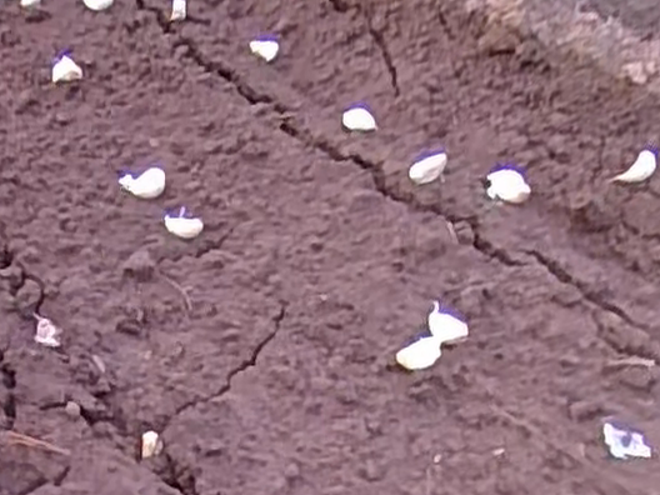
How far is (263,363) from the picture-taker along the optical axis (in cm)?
66.9

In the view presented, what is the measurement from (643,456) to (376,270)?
24.0 cm

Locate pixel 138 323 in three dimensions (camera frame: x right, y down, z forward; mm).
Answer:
(-150, 59, 678)

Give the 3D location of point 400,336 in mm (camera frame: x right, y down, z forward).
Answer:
(52, 71, 714)

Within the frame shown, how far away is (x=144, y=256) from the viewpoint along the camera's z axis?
0.73 m

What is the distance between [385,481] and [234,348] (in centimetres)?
15.1

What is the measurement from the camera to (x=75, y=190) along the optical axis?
0.79 meters

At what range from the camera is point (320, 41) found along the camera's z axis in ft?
3.24

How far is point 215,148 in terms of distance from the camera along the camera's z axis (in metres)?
0.85

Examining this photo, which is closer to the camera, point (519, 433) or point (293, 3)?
point (519, 433)

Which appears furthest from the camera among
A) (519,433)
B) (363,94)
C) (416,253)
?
(363,94)

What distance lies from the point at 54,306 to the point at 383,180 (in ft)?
1.07

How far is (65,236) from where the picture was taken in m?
0.75

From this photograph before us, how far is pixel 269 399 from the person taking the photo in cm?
65.0

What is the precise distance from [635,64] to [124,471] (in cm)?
63.3

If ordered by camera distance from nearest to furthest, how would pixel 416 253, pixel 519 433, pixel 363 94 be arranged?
pixel 519 433, pixel 416 253, pixel 363 94

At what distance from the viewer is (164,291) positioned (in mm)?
710

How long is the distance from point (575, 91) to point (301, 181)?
10.71 inches

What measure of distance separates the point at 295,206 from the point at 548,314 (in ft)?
0.74

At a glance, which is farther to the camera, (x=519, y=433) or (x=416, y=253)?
(x=416, y=253)

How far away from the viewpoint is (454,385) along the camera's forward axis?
0.69m

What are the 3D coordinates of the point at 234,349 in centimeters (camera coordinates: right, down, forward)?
(-7.4, 7.8, 67.8)
